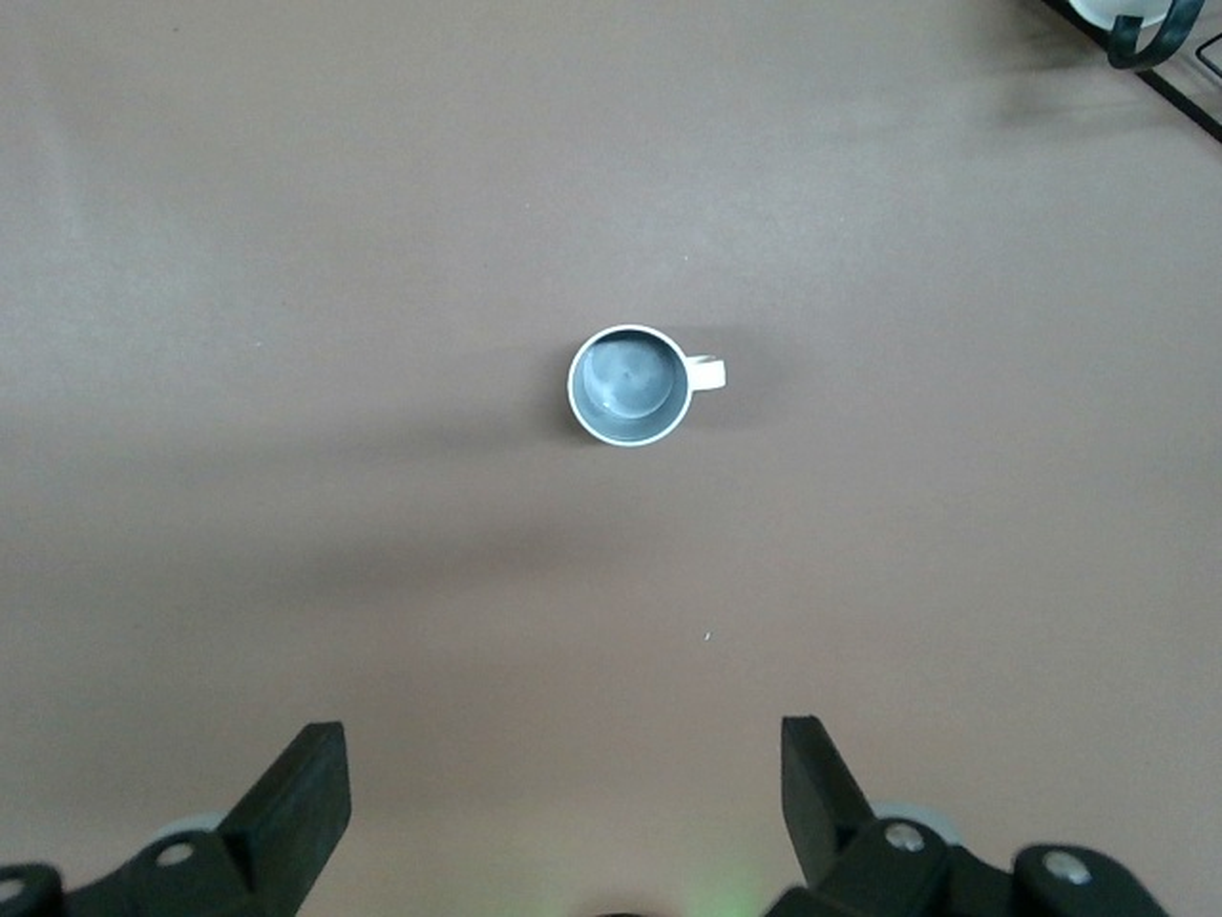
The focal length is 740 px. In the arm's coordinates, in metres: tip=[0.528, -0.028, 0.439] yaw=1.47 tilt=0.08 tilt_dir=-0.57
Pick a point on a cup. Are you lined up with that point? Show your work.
Cup: pixel (634, 381)
Going straight down, the gripper lands at: (615, 441)
Error right in the image: about 0.015 m
Error up in the image: about 0.042 m
Image right, in the arm's axes = (cos(yaw), sin(yaw)) = (cos(1.47), sin(1.47)) = (0.101, 0.995)
Image up, in the arm's axes = (-sin(yaw), cos(yaw)) = (-0.995, 0.101)
Move = error right * image right + error up * image up = 0.015 * (0.101, 0.995) + 0.042 * (-0.995, 0.101) = (-0.040, 0.019) m
New position = tip + move = (0.528, -0.028) + (-0.040, 0.019) = (0.488, -0.009) m
Distance to move = sqrt((-0.040)^2 + 0.019^2) = 0.044 m
Lined up (within 0.02 m)? 0.044 >= 0.02, so no
